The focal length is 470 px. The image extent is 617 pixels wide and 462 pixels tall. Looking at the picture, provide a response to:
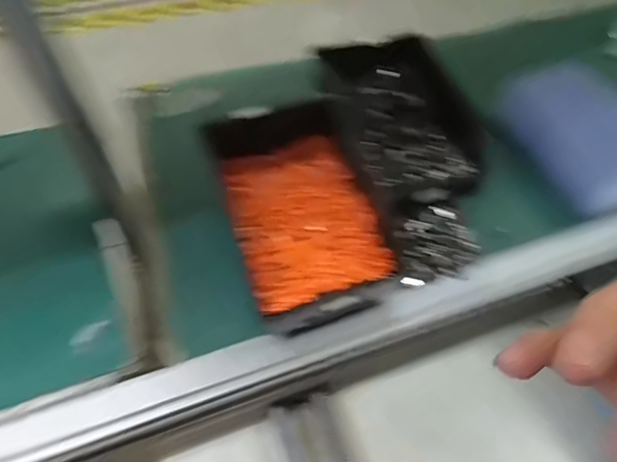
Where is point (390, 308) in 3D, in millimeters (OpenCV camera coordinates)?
(90, 83, 504)

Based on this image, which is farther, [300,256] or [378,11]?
[378,11]

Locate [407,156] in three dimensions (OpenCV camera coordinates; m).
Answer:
(0.128, -0.096, 0.600)

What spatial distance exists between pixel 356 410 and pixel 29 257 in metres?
0.51

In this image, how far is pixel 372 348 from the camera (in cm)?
48.9

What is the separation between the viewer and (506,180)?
600 millimetres

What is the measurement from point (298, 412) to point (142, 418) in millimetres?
160

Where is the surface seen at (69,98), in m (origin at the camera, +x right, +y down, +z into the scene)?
(-0.241, -0.134, 0.502)

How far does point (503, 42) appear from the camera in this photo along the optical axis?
3.006ft

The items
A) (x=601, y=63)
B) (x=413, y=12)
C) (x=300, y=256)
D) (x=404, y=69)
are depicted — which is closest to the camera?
(x=300, y=256)

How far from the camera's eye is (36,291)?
706 millimetres

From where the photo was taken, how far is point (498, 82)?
103.2 cm

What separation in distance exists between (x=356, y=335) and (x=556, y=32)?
2.139 ft

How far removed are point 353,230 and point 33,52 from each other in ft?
1.11

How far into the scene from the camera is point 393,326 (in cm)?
50.1

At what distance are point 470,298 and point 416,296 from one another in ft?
0.19

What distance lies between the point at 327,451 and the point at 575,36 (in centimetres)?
74.1

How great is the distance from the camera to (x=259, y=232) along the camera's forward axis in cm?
50.7

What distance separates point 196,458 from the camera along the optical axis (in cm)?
52.2

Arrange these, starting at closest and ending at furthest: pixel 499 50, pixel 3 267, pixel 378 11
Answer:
pixel 3 267 → pixel 499 50 → pixel 378 11

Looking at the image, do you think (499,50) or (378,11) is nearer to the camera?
(499,50)

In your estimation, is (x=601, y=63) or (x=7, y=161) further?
(x=601, y=63)

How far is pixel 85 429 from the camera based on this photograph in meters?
0.45
